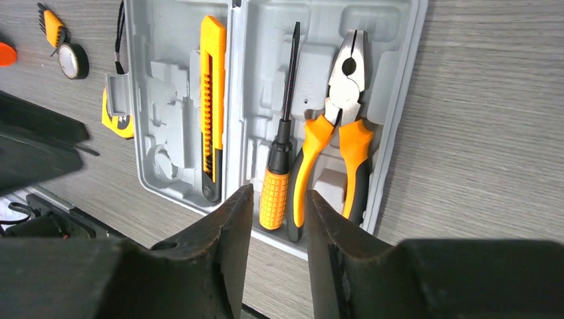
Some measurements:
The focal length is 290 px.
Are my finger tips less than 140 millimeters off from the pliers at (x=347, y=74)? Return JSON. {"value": true}
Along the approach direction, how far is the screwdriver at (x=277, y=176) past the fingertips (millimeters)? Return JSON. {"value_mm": 51}
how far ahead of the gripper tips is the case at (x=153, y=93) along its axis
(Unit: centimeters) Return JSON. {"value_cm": 15.1}
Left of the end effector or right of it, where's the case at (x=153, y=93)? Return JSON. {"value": "left"}
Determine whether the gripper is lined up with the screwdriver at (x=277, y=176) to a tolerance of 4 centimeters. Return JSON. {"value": false}
